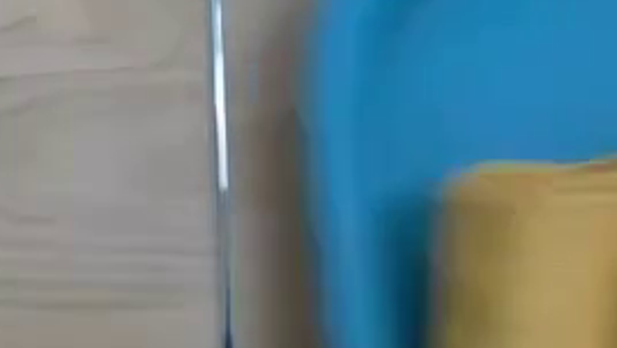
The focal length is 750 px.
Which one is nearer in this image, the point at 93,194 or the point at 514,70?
the point at 93,194

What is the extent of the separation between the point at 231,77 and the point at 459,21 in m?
0.05

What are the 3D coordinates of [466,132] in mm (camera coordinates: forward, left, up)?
(182, -34, 9)

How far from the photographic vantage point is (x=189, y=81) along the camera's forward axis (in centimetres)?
16.6

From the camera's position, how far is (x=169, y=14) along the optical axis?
0.17 m

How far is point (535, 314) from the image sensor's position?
149 millimetres

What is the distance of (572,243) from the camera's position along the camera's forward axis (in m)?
0.15

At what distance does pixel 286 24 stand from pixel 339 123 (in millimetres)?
30

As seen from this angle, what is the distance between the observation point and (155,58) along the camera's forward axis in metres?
0.16

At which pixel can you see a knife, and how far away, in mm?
(217, 100), 166 mm

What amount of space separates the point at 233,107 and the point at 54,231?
0.157ft

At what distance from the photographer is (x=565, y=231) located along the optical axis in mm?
154

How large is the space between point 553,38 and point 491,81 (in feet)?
0.07

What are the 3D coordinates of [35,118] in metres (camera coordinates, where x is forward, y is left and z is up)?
(0.153, 0.058, 0.012)

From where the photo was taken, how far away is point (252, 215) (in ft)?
0.53

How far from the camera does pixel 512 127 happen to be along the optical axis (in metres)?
0.19
